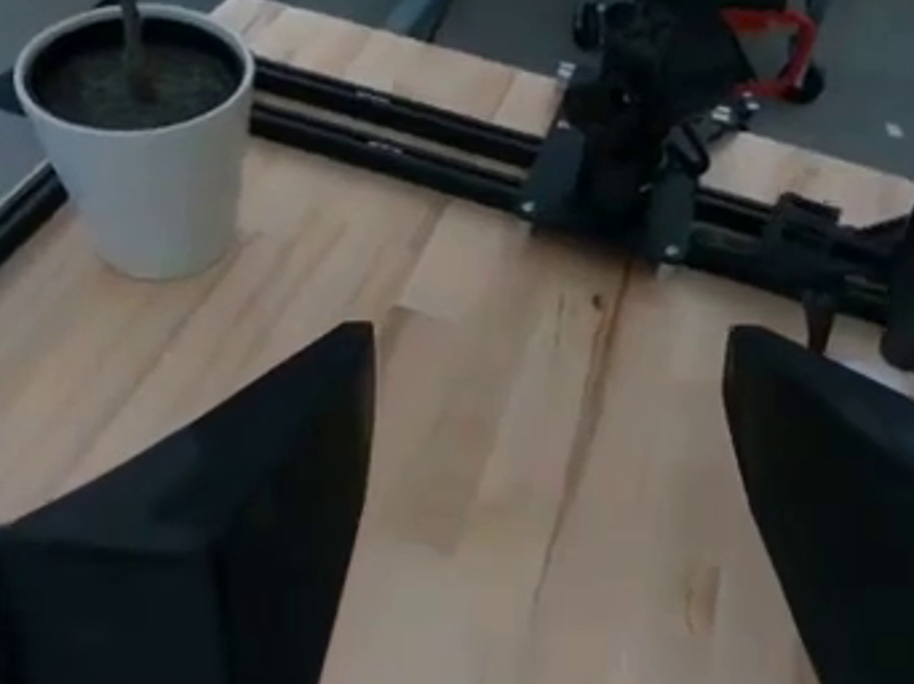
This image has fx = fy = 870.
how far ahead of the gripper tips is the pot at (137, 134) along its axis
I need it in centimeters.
That'd be 35.4 centimeters.
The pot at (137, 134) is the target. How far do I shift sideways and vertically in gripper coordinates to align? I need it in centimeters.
It's 19.9 centimeters to the left and 5.9 centimeters down in the gripper's frame.
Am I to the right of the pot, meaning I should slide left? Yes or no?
Yes
